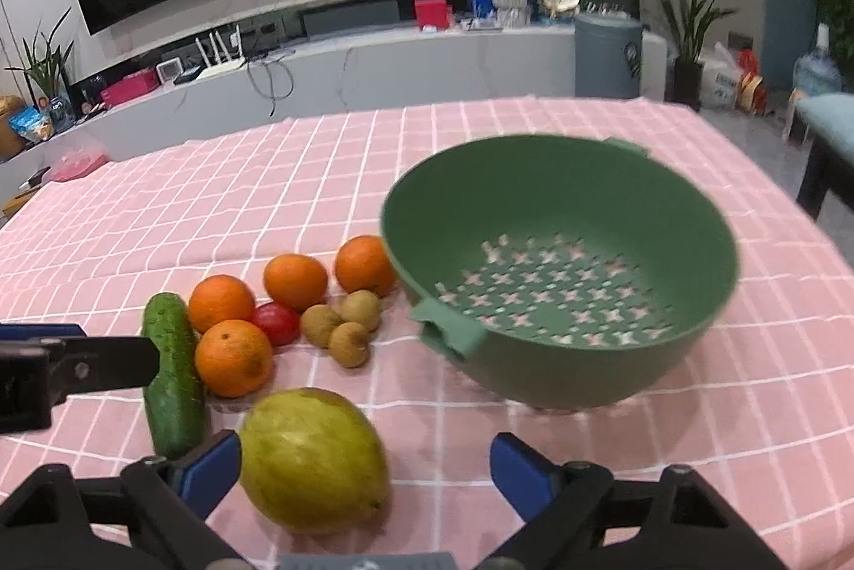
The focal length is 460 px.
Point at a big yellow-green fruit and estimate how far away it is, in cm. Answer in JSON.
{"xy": [315, 459], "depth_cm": 17.2}
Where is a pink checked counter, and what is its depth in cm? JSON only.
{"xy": [625, 437], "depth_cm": 20.5}
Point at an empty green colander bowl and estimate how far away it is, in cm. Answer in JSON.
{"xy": [558, 185], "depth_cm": 28.9}
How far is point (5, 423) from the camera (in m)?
0.08
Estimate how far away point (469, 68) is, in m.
1.46
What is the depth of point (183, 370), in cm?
25.4
